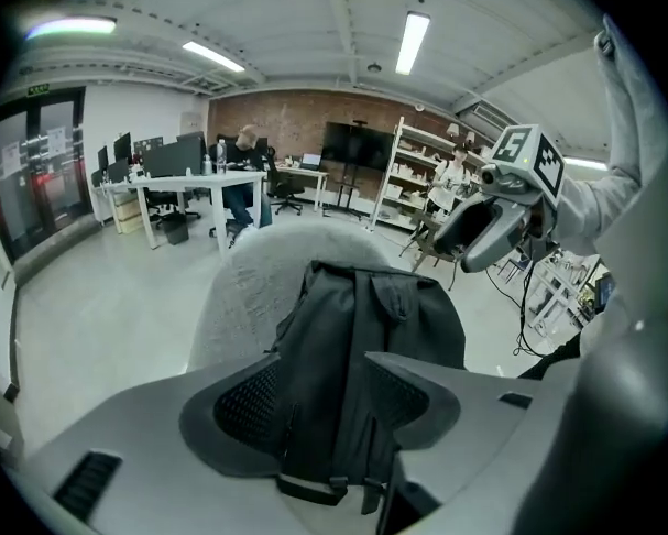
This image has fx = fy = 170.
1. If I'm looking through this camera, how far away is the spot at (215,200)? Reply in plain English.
It's roughly 91 cm from the lens.
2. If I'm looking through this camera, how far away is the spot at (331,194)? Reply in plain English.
It's roughly 345 cm from the lens.
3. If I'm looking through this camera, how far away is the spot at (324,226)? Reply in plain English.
It's roughly 23 cm from the lens.
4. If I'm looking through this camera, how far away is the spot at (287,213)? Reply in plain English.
It's roughly 276 cm from the lens.
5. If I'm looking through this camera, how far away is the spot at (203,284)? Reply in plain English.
It's roughly 109 cm from the lens.
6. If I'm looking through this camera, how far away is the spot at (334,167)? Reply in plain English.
It's roughly 316 cm from the lens.
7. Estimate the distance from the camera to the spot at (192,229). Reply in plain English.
Around 177 cm.
